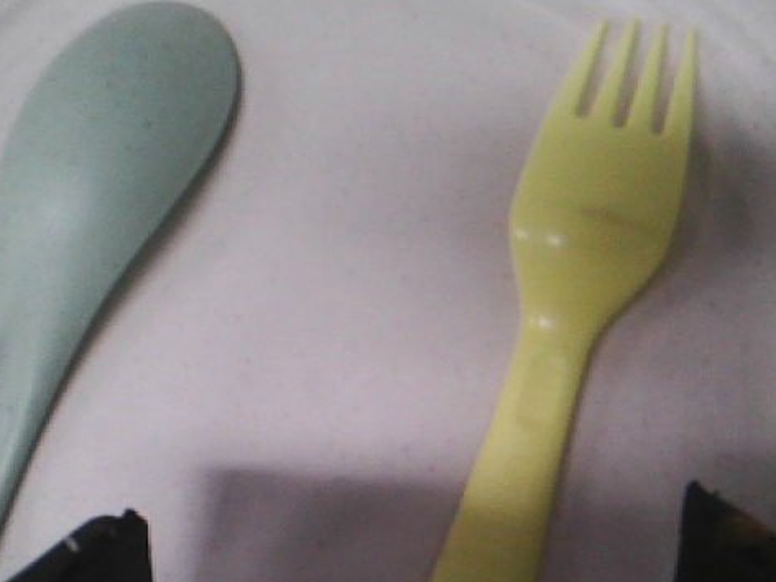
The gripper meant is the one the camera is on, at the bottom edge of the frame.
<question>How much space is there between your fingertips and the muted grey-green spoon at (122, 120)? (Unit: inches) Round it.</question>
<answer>It measures 4 in.</answer>
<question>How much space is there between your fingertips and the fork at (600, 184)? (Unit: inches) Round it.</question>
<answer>It measures 3 in.</answer>
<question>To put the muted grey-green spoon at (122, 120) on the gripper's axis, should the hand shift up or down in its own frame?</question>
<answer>Shift up.</answer>
